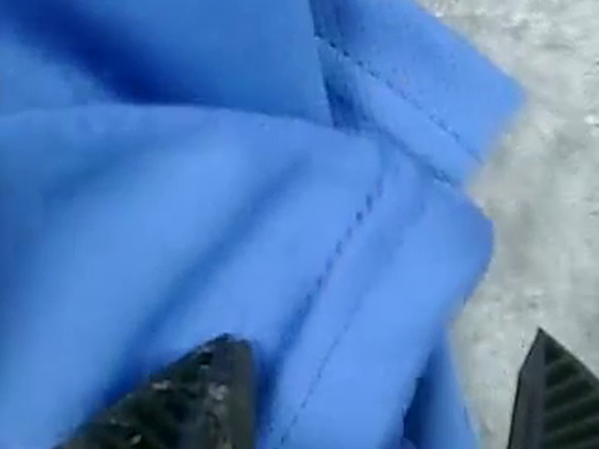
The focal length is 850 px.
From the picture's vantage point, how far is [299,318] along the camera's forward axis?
139mm

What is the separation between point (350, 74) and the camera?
5.80 inches

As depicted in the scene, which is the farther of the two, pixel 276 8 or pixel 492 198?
pixel 492 198

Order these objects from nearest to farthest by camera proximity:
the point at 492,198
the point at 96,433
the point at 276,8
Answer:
the point at 96,433
the point at 276,8
the point at 492,198

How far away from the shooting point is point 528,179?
15.7 centimetres

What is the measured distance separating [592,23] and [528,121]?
0.063 feet

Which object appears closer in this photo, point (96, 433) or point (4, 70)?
point (96, 433)

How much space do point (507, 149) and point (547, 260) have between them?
0.96 inches

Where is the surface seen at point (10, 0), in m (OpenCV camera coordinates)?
(-0.045, -0.034, 0.133)

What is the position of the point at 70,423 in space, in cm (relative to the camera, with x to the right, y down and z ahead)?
(-3.8, 3.3, 14.0)

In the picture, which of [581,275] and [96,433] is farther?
[581,275]

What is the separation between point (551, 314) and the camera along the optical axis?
0.168 m

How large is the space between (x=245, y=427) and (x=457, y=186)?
60 mm

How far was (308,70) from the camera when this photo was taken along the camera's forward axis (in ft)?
0.438

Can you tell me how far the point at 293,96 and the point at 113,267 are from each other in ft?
0.130

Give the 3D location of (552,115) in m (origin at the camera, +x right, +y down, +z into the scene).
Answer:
(0.045, -0.019, 0.153)

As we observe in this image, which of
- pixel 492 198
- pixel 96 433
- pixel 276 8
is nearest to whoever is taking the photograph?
pixel 96 433

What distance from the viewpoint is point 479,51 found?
0.485 ft

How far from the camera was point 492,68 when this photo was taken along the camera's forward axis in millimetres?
148

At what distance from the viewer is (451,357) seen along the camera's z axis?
0.168 metres

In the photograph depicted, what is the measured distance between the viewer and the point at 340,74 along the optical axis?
147 millimetres

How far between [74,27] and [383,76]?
0.171ft

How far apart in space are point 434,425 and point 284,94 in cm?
7.3
